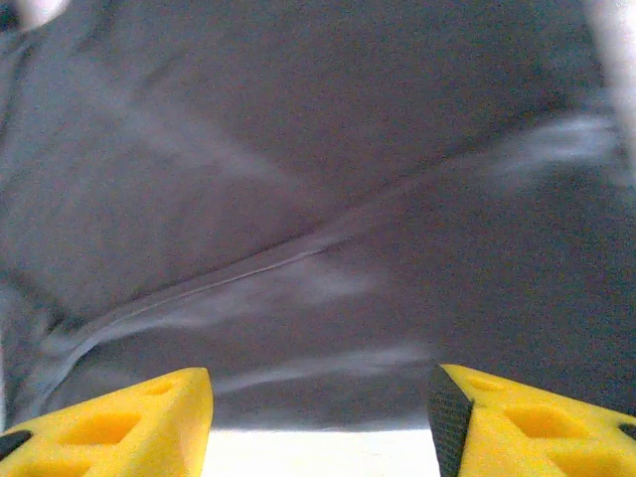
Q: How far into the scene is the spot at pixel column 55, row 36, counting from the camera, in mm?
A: Depth: 333 mm.
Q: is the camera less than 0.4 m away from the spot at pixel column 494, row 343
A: yep
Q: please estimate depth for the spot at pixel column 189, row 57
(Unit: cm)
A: The camera is 25.6 cm from the spot at pixel column 189, row 57.
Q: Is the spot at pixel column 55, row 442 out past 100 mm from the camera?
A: nope
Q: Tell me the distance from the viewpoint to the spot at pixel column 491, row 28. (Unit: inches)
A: 6.5 in from the camera.
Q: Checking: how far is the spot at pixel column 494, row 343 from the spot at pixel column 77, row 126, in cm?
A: About 35.9 cm.
